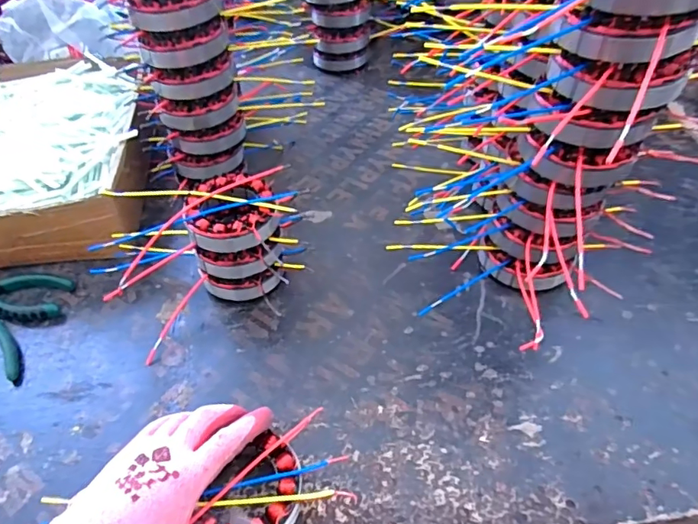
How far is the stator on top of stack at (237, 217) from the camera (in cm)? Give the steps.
Opposite edges: (186, 218), (279, 218)
Actual size ≈ 8.8 cm
Apparent size = 279 - 186 = 93 px
Focal length ≈ 510 px
Distance = focal length × actual size / apparent size = 510 × 8.8 / 93 = 48.3 cm
